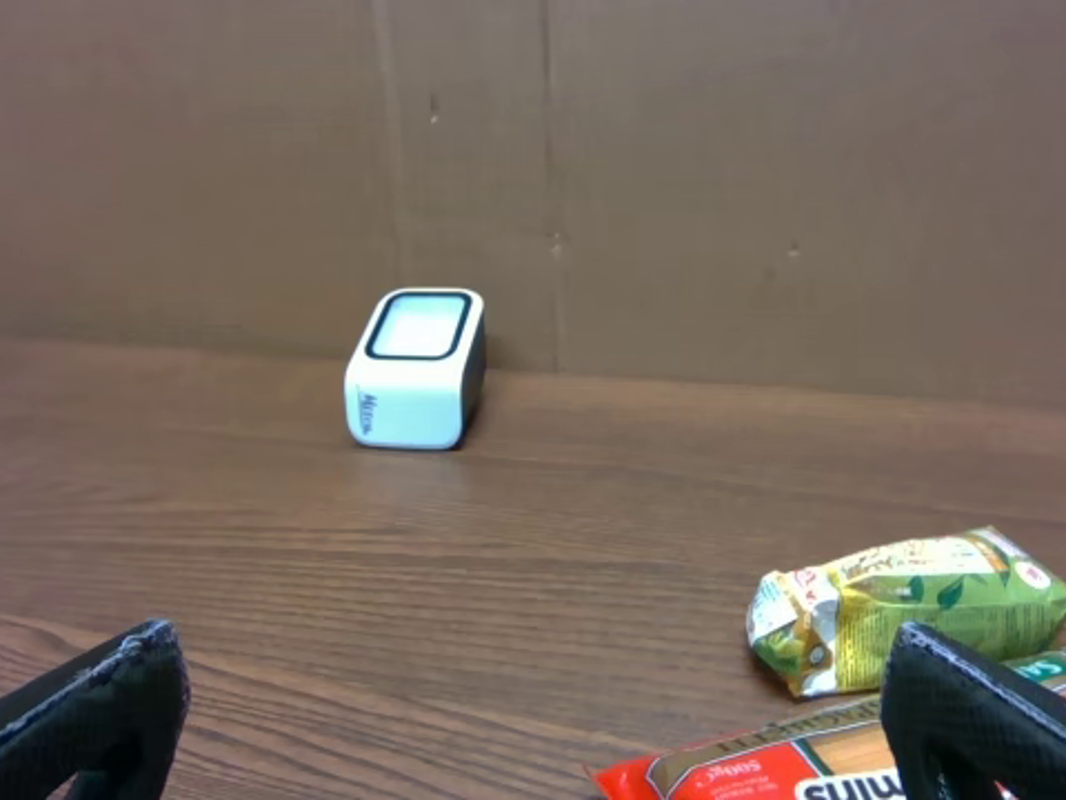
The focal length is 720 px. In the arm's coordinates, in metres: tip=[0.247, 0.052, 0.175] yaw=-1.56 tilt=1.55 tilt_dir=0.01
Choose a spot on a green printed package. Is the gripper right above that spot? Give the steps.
Green printed package: pixel (960, 581)
Spot straight below the gripper: below the picture
Gap right in the picture ≈ 0.181 m
Gap up in the picture ≈ 0.177 m
Picture right, in the arm's axes = (cos(yaw), sin(yaw)) = (cos(-1.56), sin(-1.56)) = (0.011, -1.000)
Picture up, in the arm's axes = (-sin(yaw), cos(yaw)) = (1.000, 0.011)
Move = gap right × picture right + gap up × picture up = 0.181 × (0.011, -1.000) + 0.177 × (1.000, 0.011) = (0.179, -0.179) m
Goal = tip + move = (0.247, 0.052) + (0.179, -0.179) = (0.426, -0.127) m
Length of the move = √(0.179² + (-0.179)²) = 0.253 m
Lined up (within 0.02 m)? 0.253 ≥ 0.02, so no
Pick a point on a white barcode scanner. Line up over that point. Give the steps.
White barcode scanner: pixel (416, 367)
Spot straight below the gripper: below the picture
Gap right in the picture ≈ -0.091 m
Gap up in the picture ≈ 0.410 m
Picture right, in the arm's axes = (cos(yaw), sin(yaw)) = (cos(-1.56), sin(-1.56)) = (0.011, -1.000)
Picture up, in the arm's axes = (-sin(yaw), cos(yaw)) = (1.000, 0.011)
Move = gap right × picture right + gap up × picture up = -0.091 × (0.011, -1.000) + 0.410 × (1.000, 0.011) = (0.409, 0.096) m
Goal = tip + move = (0.247, 0.052) + (0.409, 0.096) = (0.656, 0.148) m
Length of the move = √(0.409² + 0.096²) = 0.420 m
Lined up before the move (within 0.02 m)? 0.420 ≥ 0.02, so no
